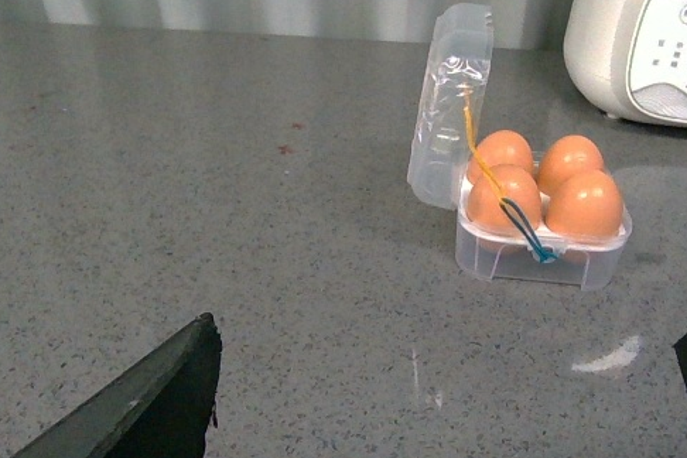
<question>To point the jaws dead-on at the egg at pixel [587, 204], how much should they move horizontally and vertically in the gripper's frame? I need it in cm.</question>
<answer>It's 9.4 cm to the right and 7.9 cm down in the gripper's frame.</answer>
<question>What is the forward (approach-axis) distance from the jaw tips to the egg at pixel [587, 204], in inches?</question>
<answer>The egg at pixel [587, 204]: 7.6 in.</answer>
